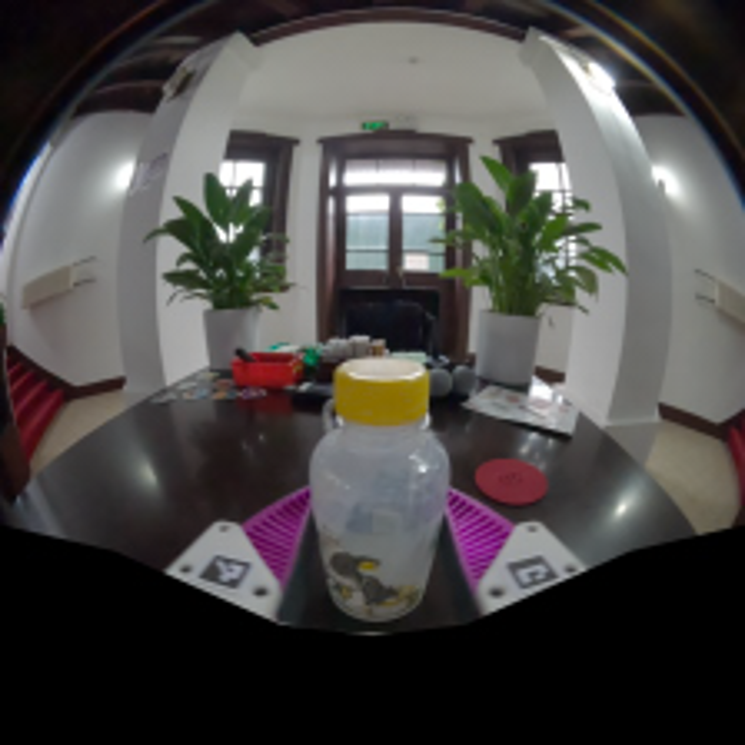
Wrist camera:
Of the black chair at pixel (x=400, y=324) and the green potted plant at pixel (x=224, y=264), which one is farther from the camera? black chair
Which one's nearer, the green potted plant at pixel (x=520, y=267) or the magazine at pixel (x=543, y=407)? magazine
